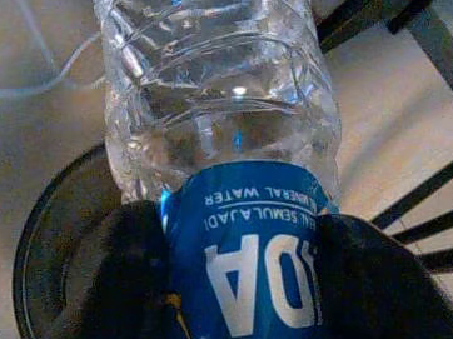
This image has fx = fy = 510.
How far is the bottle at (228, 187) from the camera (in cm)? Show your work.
Actual size ~ 4.8 cm
Endpoints: (125, 198), (336, 177)
Apparent size = sqrt((336 - 125)**2 + (198 - 177)**2) = 212 px
Distance = focal length * actual size / apparent size = 510 * 4.8 / 212 = 11.5 cm
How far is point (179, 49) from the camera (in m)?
0.117
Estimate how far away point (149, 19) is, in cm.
12.2
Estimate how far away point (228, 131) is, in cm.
10.6
